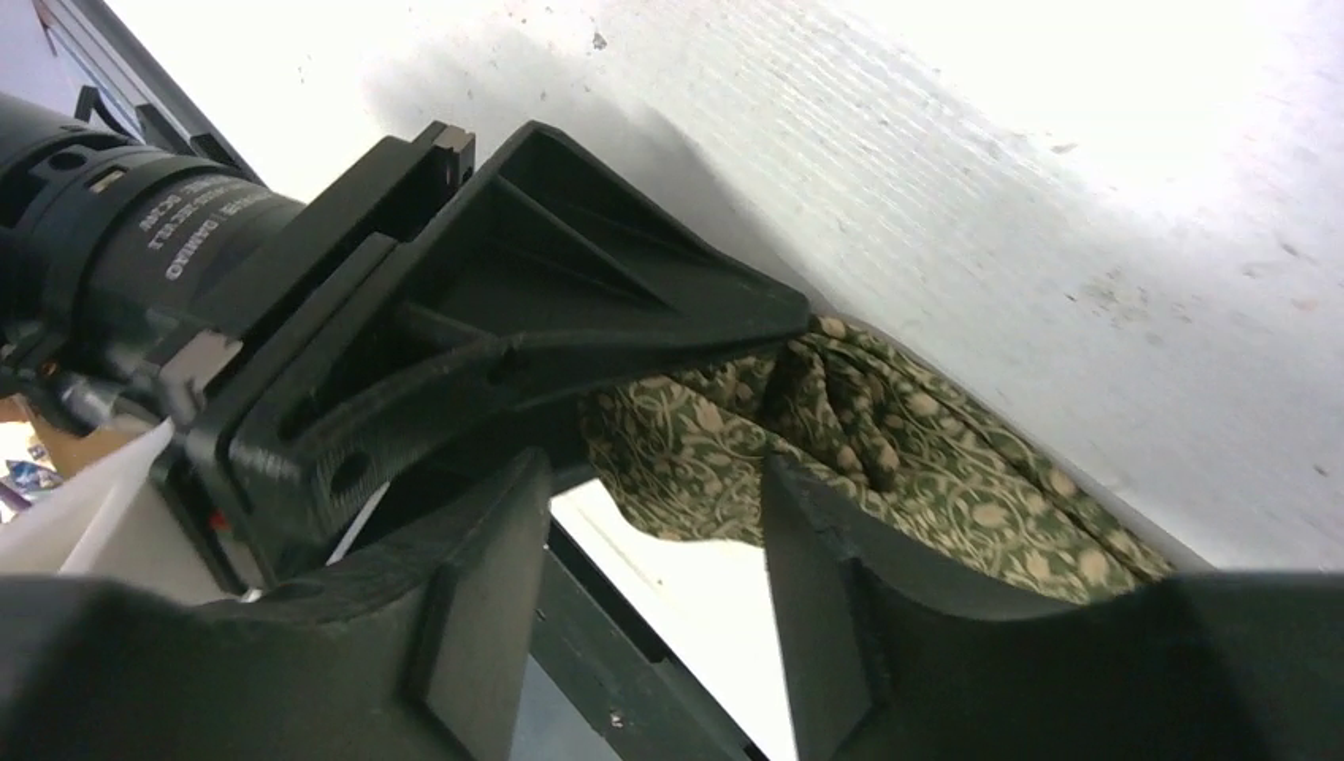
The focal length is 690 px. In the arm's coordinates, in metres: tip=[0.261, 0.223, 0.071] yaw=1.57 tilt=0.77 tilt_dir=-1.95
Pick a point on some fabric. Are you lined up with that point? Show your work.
Fabric: at (837, 403)
Spot straight below the gripper: (717, 416)
Gap right in the picture ~ 0.015 m
Gap up in the picture ~ -0.005 m
Picture right, in the arm's axes = (cos(yaw), sin(yaw)) = (cos(1.57), sin(1.57)) = (0.001, 1.000)
Picture up, in the arm's axes = (-sin(yaw), cos(yaw)) = (-1.000, 0.001)
Move = gap right * picture right + gap up * picture up = 0.015 * (0.001, 1.000) + (-0.005) * (-1.000, 0.001) = (0.005, 0.015) m
Target = tip + move = (0.261, 0.223) + (0.005, 0.015) = (0.266, 0.238) m
Distance to move = sqrt(0.005**2 + 0.015**2) = 0.016 m
Lined up (within 0.02 m)? 0.016 < 0.02, so yes
